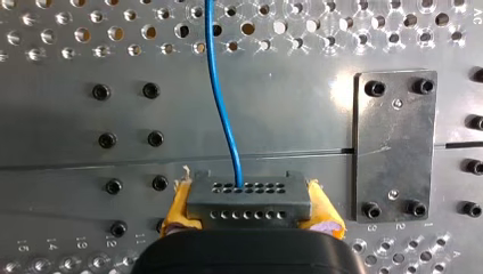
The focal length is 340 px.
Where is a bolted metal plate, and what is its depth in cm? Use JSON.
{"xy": [394, 144], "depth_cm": 22.4}
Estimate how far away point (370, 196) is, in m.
0.231
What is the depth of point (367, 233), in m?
0.240
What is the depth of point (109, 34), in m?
0.208
